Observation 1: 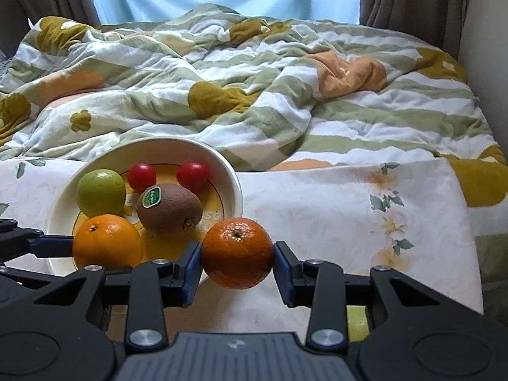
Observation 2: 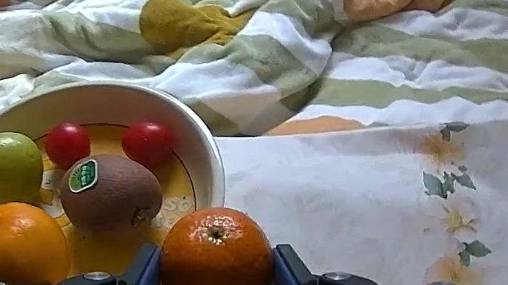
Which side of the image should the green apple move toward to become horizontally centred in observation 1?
right
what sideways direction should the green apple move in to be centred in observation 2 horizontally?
right
